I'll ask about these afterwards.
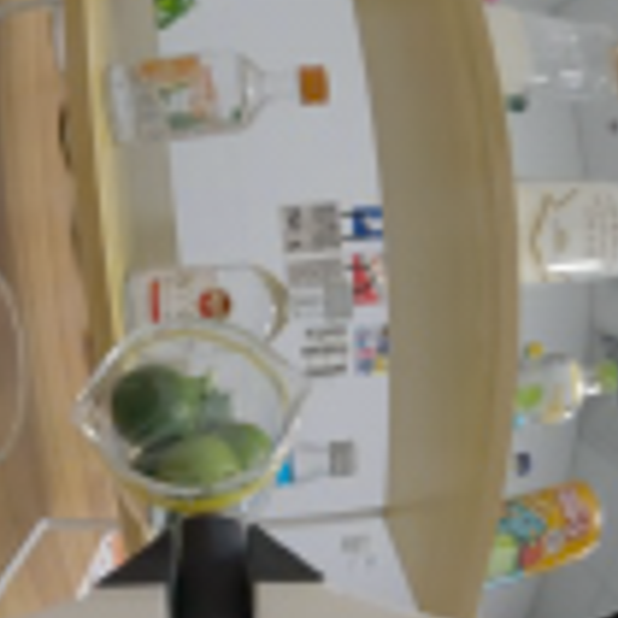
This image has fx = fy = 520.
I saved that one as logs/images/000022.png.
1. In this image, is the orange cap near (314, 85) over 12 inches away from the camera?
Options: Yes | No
No
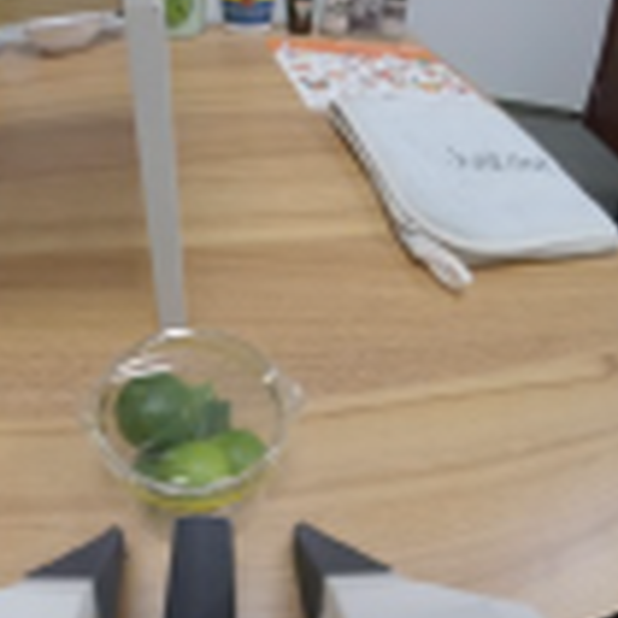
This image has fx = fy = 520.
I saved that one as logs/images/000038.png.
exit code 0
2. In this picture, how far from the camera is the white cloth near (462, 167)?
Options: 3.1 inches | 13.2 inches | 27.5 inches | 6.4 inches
13.2 inches
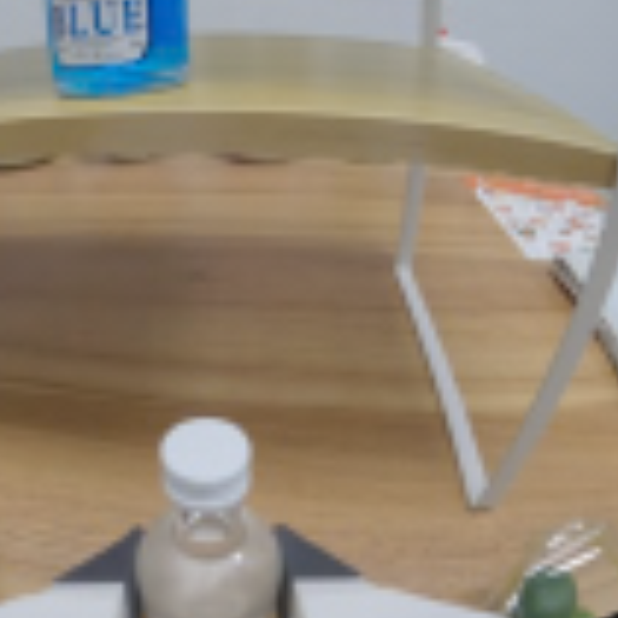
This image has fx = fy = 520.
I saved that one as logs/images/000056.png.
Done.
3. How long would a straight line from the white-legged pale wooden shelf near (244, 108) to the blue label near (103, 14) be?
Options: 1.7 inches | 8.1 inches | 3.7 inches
1.7 inches
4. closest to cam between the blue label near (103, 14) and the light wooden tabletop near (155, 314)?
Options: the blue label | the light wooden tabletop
the blue label
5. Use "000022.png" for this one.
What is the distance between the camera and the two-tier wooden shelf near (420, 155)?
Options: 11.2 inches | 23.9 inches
11.2 inches
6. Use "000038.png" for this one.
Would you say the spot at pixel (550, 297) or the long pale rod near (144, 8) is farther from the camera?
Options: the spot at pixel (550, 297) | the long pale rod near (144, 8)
the spot at pixel (550, 297)
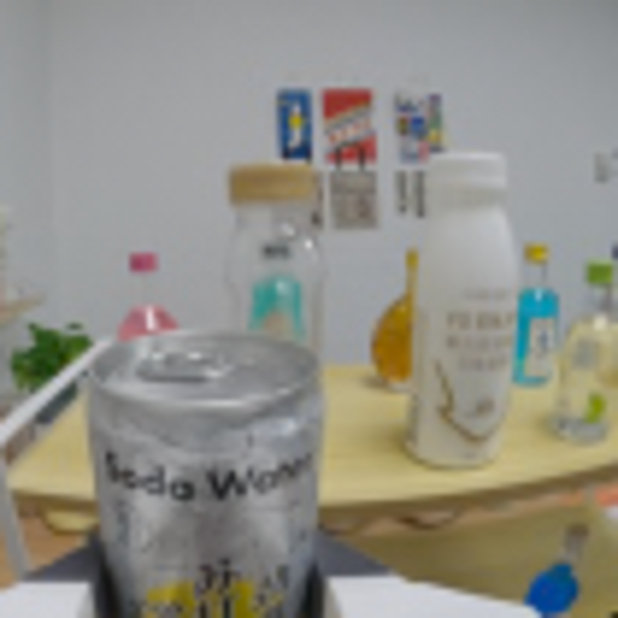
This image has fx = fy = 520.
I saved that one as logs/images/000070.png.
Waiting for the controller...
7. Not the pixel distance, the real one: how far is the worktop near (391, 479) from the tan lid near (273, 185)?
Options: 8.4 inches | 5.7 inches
5.7 inches
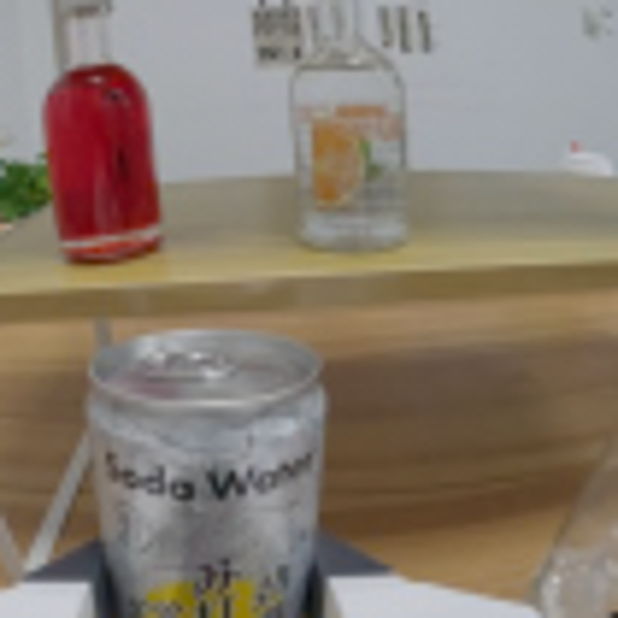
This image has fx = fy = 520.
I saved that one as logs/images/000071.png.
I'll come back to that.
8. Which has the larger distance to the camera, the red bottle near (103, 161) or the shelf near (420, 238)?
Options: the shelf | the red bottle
the shelf
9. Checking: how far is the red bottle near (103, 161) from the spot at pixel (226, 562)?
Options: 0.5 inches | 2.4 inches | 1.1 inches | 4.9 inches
4.9 inches
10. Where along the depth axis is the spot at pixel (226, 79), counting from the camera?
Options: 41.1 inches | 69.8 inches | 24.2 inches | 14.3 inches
69.8 inches
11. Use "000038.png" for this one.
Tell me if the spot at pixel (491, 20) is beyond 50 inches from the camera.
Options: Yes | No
Yes
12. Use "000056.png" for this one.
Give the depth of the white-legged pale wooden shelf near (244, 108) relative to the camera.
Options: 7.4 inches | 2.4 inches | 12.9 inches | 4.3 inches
4.3 inches
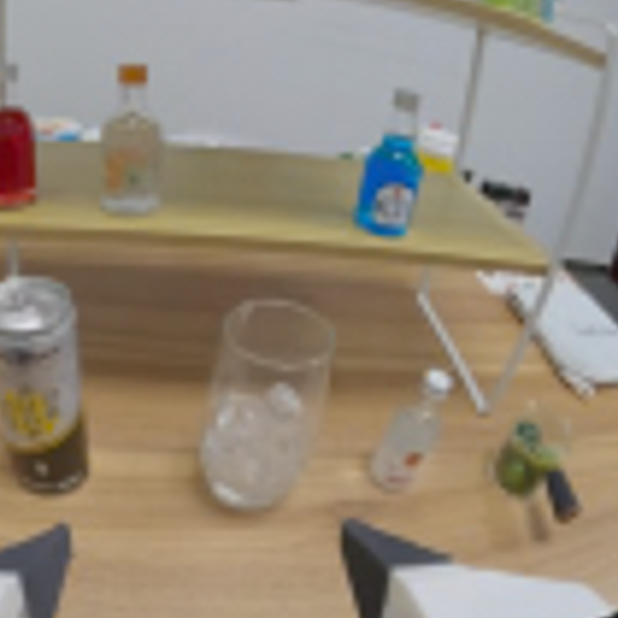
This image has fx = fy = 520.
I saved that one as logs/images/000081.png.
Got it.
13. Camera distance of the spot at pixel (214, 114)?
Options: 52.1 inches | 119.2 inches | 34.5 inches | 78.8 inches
78.8 inches
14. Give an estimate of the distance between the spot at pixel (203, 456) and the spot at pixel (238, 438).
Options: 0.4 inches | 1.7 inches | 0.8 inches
1.7 inches
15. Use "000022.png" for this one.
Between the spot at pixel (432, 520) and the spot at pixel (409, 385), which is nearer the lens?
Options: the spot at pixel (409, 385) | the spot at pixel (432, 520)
the spot at pixel (432, 520)
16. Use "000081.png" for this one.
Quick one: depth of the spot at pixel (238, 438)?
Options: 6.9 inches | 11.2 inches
11.2 inches
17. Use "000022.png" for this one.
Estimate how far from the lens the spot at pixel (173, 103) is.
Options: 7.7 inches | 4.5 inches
7.7 inches
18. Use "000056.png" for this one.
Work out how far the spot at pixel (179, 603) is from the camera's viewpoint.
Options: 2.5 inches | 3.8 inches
3.8 inches
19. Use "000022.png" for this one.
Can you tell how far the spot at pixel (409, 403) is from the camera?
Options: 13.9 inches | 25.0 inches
13.9 inches
